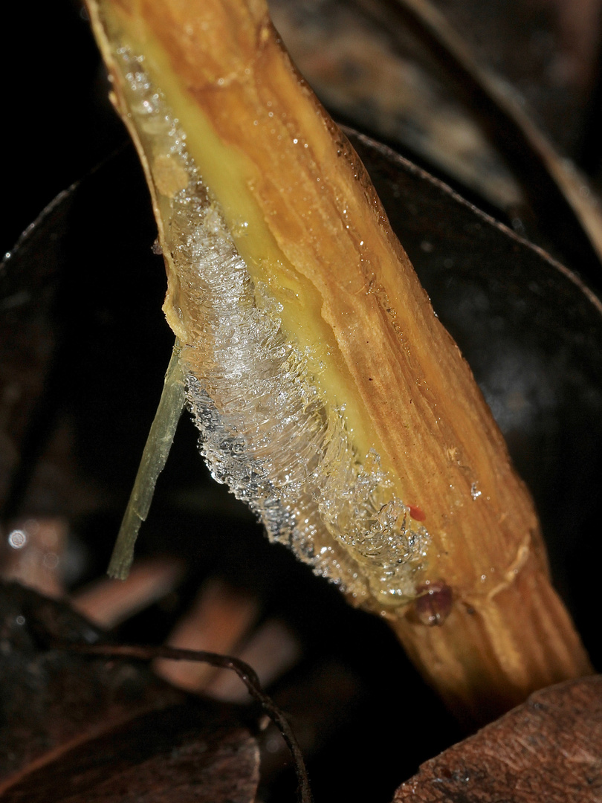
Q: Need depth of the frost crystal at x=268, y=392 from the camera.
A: 5.3 centimeters.
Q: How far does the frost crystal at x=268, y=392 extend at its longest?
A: 3.0 centimeters.
